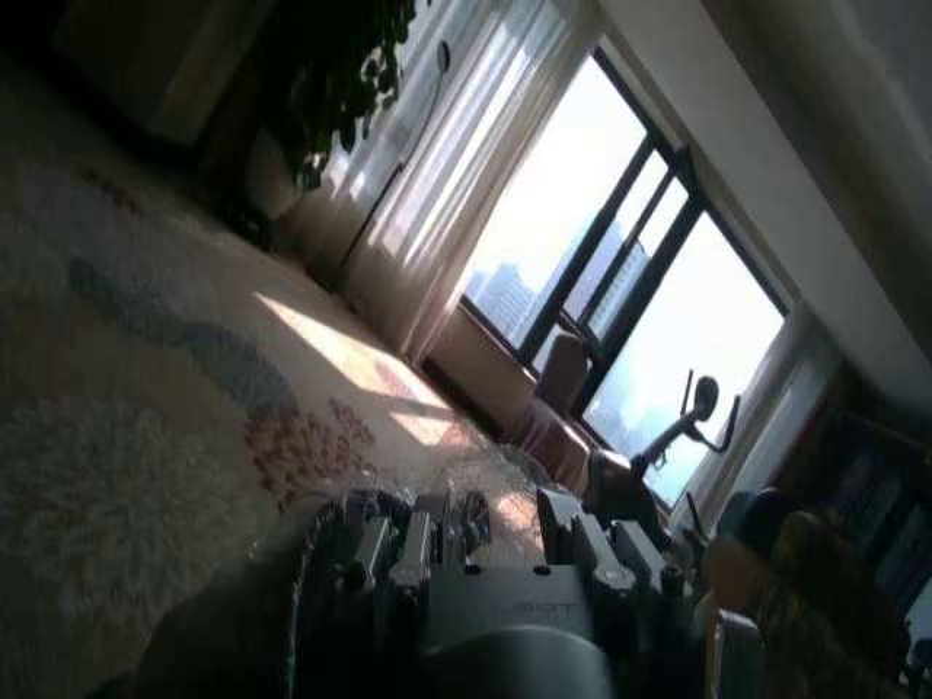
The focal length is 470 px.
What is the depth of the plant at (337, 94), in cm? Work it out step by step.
Physical size ~ 70.5 cm
Edge pixels: (264, 94), (396, 94)
Size in the image = 396 - 264 = 132 px
Distance from the camera = focal length * physical size / size in the image = 470 * 70.5 / 132 = 251.0 cm
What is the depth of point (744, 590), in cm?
207.6
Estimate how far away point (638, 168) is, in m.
3.857
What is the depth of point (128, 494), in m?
0.793
